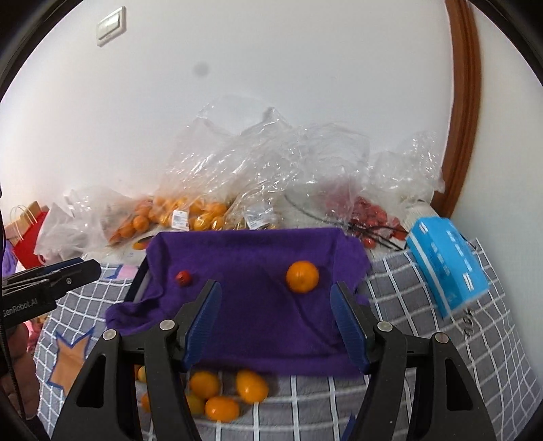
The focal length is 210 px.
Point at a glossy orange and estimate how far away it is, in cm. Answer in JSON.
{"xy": [302, 274], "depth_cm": 25.7}
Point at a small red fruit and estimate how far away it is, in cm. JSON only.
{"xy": [183, 277], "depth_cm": 28.3}
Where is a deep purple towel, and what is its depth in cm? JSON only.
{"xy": [268, 328], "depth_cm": 23.9}
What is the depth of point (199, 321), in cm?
7.6
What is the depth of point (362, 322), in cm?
7.4
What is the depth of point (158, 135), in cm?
36.9
